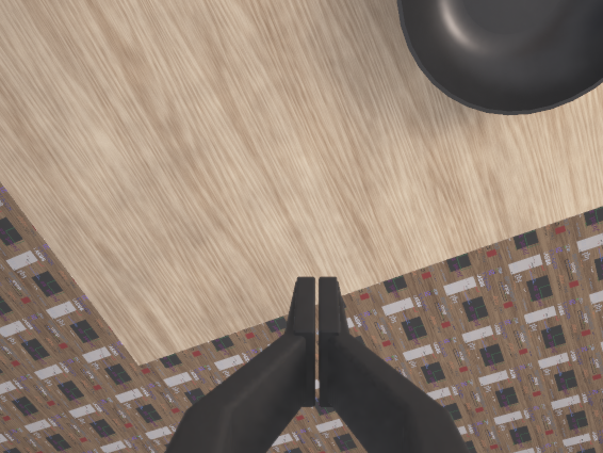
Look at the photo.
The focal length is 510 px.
Question: Please report the distance between the lens and the point at 41,81. Answer in a sentence.
Answer: The point at 41,81 sits about 42 cm away.

Question: Report the depth value at the point at 333,127. Tell me briefly.
Answer: Around 42 cm.

Question: I need the actual distance from the point at 445,262 to the bowl at 522,33, not the on-screen one. Answer in a sentence.
Answer: It's about 112 cm.

Question: Work out whether the bowl at 522,33 or the point at 87,330 is the more distant one. Answer in a sentence.
Answer: The farther one is the point at 87,330.

